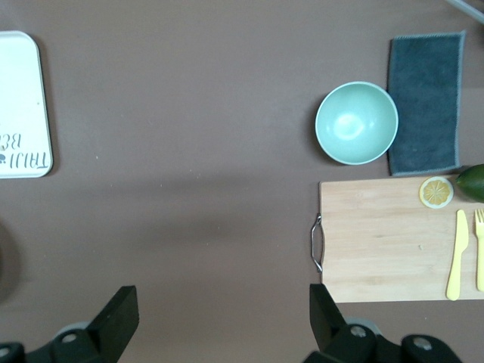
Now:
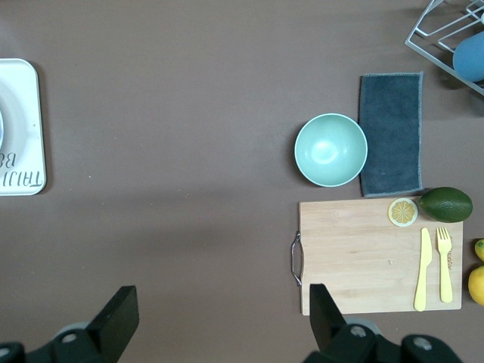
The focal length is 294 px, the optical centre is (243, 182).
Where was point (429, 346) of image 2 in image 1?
on the gripper
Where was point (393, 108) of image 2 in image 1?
[428, 75]
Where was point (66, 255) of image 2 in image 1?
[77, 238]
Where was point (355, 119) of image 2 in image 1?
[384, 89]
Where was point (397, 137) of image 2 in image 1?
[431, 108]
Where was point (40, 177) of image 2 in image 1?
[46, 158]
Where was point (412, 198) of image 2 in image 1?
[447, 177]
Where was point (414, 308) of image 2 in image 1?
[446, 297]
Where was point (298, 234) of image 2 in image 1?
[318, 216]
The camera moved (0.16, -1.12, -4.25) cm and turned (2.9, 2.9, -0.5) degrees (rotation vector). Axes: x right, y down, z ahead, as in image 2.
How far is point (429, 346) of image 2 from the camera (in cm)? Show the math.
In image 1: it moves with the camera, so can't triangulate
Estimated depth ≈ 9.2 cm
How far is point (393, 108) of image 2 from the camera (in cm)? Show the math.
In image 1: (428, 75)
Lens distortion: small
Corrected for the turn = (428, 75) rotated by (-2.9, -2.9, 0.5) degrees = (406, 96)
Parallax in x = 406 - 393 = 13 px
Pixels from centre = 406 - 243 = 163 px
Depth = (focal length × move right - pixels from centre × move ahead) / parallax = (294 × 0.16 - 163 × (-4.25)) / 13 = (47.04 - (-692.75)) / 13 = 739.79 / 13 = 56.9 cm
